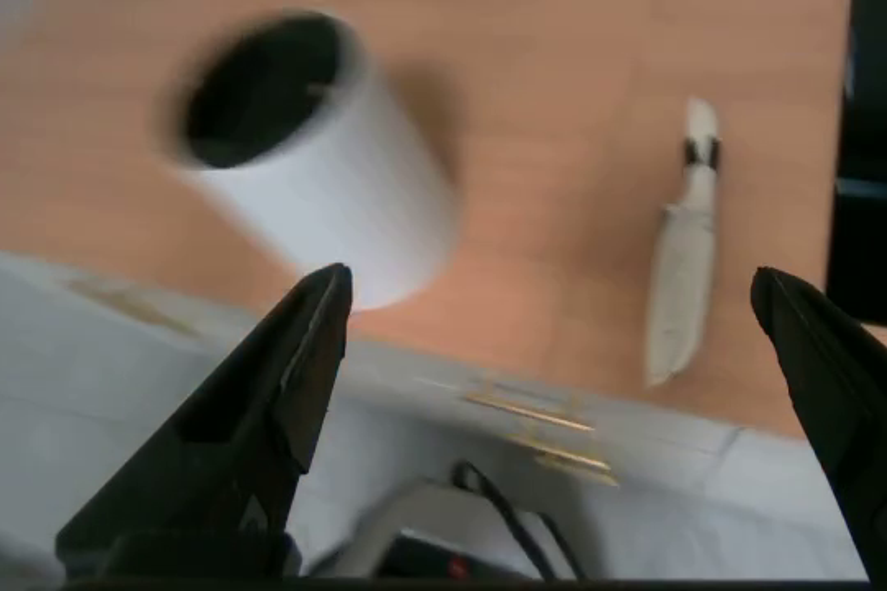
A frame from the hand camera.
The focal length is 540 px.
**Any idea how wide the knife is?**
50mm

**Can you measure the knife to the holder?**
301mm

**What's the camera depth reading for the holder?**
339mm

